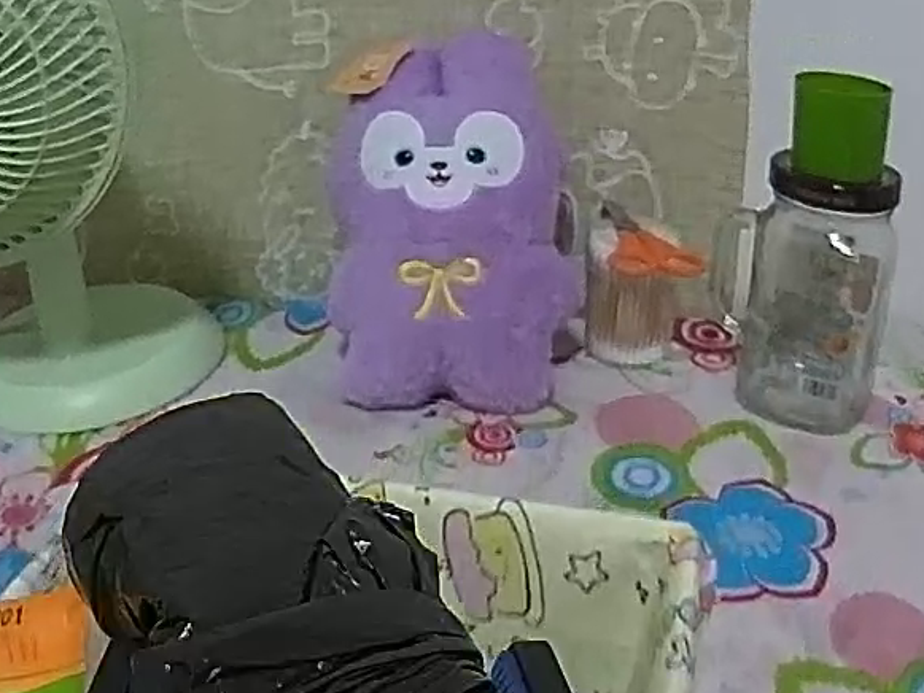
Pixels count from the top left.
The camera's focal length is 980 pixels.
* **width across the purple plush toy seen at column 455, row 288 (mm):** 120
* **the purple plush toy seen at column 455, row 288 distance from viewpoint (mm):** 507
